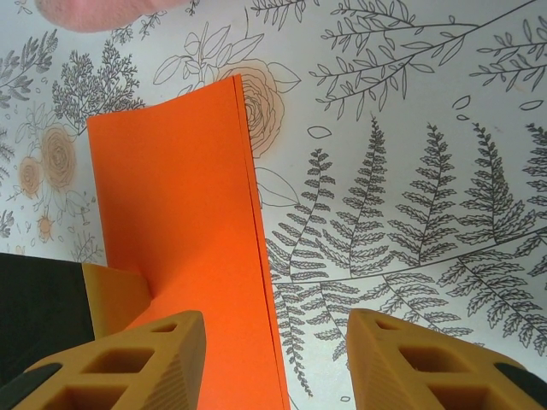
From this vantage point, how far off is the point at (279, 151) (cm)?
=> 13 cm
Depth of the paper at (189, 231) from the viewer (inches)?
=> 6 in
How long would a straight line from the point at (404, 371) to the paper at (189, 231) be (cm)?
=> 12 cm
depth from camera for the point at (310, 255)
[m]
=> 0.13 m
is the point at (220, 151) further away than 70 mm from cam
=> Yes
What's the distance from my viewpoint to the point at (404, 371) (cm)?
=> 6 cm
